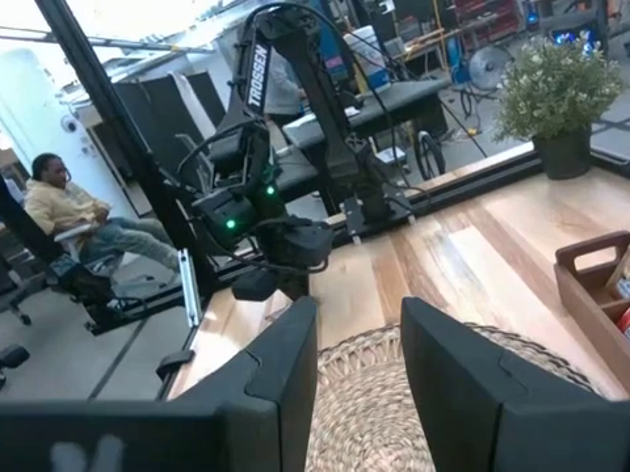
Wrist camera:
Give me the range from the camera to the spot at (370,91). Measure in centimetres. 141.0 centimetres
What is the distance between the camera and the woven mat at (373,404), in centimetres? 42.3 centimetres
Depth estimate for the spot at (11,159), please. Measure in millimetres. 4009 millimetres
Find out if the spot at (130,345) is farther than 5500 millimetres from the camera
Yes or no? No
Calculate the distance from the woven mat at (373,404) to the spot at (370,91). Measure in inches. 46.7 inches
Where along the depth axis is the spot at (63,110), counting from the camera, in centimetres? 383.0 centimetres
